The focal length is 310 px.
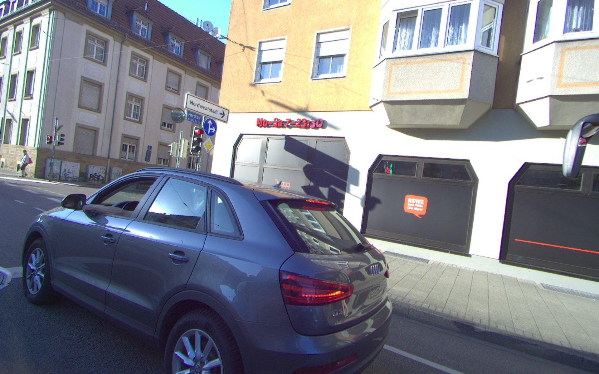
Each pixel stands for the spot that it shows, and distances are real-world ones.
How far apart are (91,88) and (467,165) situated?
26388mm

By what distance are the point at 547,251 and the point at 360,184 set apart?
4862 millimetres

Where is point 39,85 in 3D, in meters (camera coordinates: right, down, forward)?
(-18.14, -7.31, 21.35)

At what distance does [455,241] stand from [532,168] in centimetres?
248

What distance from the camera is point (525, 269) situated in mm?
7476

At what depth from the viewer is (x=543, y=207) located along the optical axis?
292 inches

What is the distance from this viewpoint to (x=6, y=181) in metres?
16.9

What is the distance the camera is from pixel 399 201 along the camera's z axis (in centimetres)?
906

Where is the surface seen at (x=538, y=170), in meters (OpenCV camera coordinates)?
(5.77, -0.59, 7.47)

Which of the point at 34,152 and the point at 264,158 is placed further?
the point at 34,152

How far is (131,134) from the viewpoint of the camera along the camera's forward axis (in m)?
26.1

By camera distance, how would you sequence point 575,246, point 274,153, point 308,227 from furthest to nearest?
point 274,153 → point 575,246 → point 308,227

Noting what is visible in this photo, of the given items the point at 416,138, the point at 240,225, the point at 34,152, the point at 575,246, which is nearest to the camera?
the point at 240,225

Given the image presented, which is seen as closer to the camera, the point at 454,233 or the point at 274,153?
the point at 454,233

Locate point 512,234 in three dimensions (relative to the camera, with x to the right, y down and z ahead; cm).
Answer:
(529, 93, 770)

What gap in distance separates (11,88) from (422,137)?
31415 mm

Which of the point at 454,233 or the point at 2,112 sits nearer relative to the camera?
the point at 454,233

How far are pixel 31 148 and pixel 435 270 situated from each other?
86.1ft

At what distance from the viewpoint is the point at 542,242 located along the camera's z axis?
24.3ft

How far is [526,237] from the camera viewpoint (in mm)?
7554

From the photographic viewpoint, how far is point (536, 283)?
7.30 metres

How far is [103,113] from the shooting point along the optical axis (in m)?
24.1

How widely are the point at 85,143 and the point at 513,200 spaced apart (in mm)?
27169
